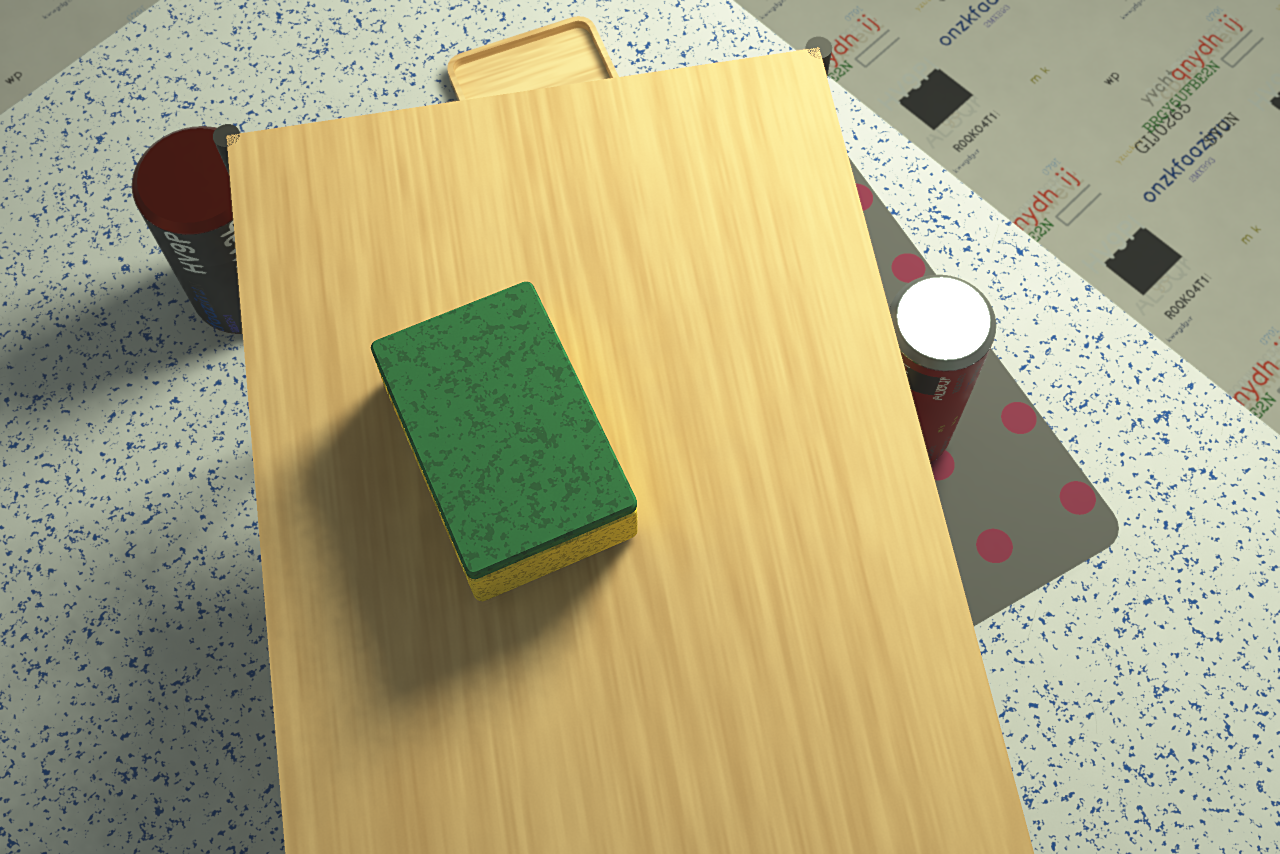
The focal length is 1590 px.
depth at the can near 942,349: 77.0 cm
the spot at pixel 896,301 distance from lens: 78.3 cm
depth of the sponge near 506,440: 56.0 cm
range to the spot at pixel 151,212: 81.9 cm
